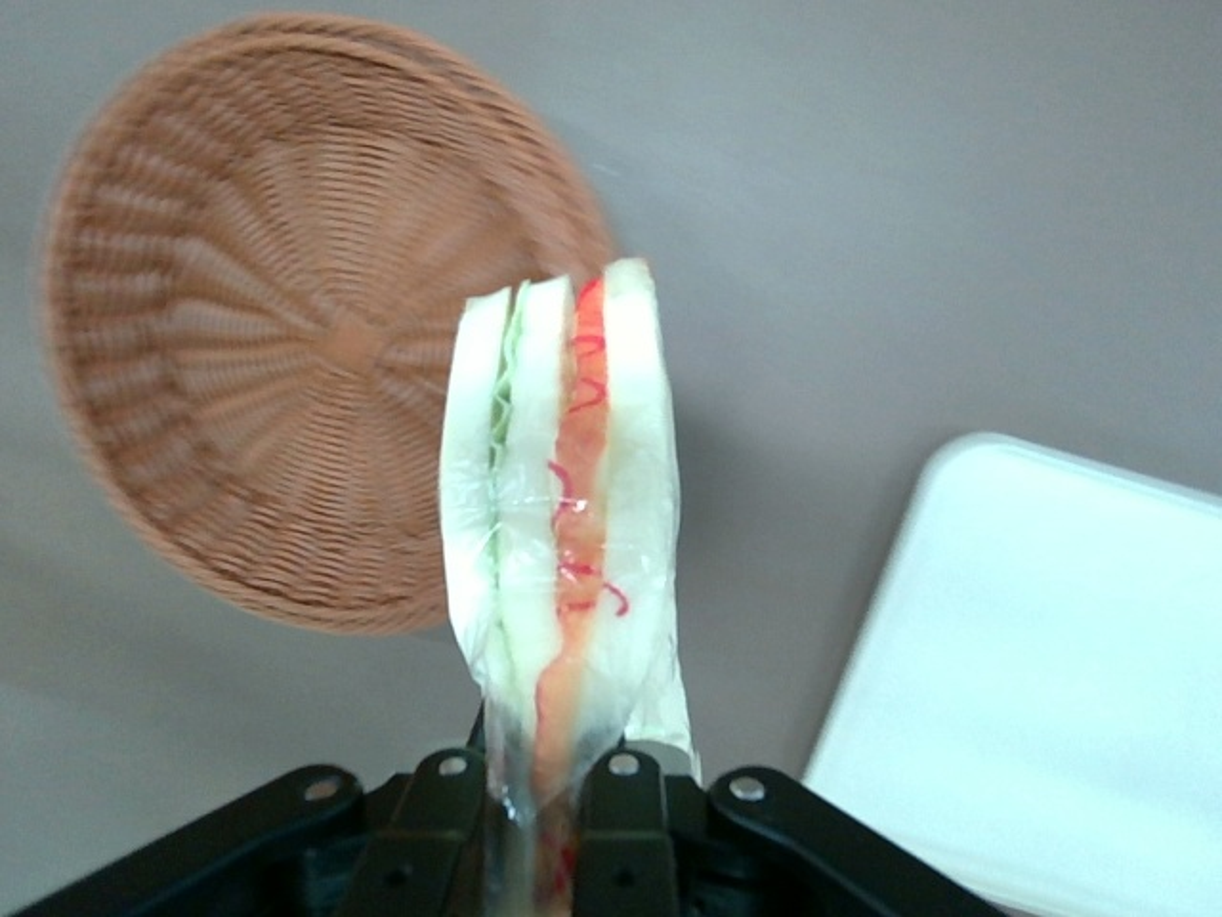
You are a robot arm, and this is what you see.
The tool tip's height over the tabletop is 257mm.
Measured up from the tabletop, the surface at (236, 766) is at 0mm.
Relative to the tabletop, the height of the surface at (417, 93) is 43mm.
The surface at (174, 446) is 21mm above the tabletop.
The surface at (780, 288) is 0mm above the tabletop.
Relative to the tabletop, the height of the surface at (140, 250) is 23mm.
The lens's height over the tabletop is 403mm.
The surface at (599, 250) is 59mm above the tabletop.
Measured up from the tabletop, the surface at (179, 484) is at 30mm.
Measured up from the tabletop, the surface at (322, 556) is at 24mm.
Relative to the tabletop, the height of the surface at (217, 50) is 55mm.
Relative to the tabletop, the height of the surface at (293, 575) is 37mm.
